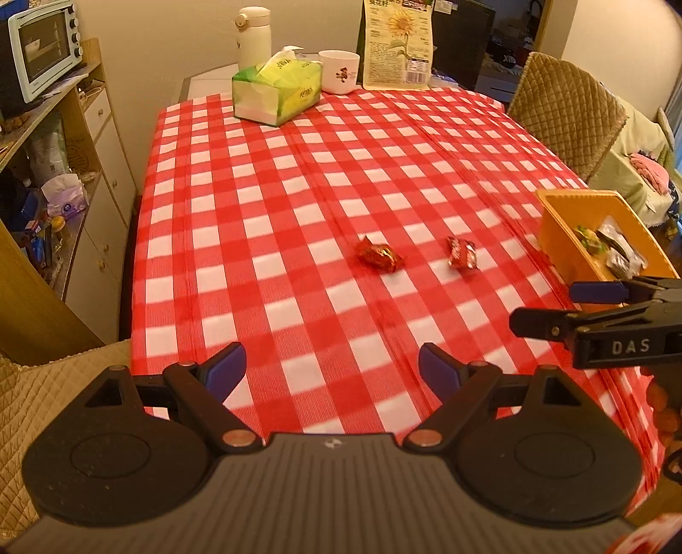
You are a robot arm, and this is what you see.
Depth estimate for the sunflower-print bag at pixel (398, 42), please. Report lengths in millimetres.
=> 582 millimetres or so.
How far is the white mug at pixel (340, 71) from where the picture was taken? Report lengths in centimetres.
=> 53.9 centimetres or so.
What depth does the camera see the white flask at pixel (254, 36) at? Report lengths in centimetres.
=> 46.7 centimetres, roughly.
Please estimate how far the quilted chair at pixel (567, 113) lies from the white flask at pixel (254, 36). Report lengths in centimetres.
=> Around 100.3 centimetres.
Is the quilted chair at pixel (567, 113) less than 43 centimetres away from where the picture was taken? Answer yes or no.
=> no
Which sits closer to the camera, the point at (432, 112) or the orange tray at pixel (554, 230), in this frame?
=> Closer: the orange tray at pixel (554, 230)
